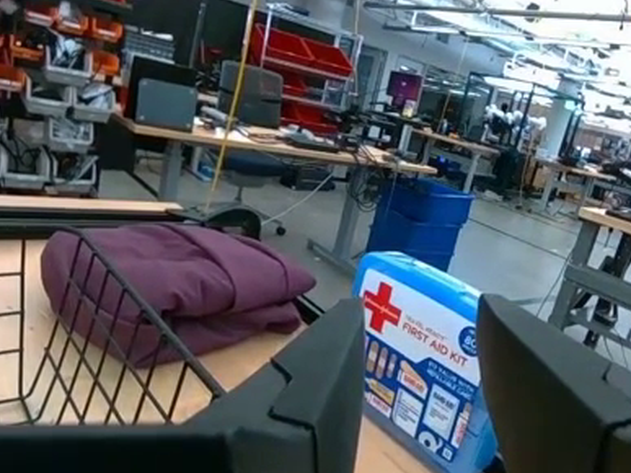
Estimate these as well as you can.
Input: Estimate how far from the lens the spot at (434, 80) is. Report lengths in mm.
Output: Approx. 5260 mm
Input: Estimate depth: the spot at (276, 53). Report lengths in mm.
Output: Approx. 4917 mm
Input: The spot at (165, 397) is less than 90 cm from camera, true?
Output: Yes
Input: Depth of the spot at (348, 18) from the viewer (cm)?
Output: Approx. 538.4 cm
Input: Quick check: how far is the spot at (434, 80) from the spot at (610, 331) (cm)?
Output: Approx. 343.9 cm
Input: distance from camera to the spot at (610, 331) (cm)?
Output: Approx. 252.8 cm
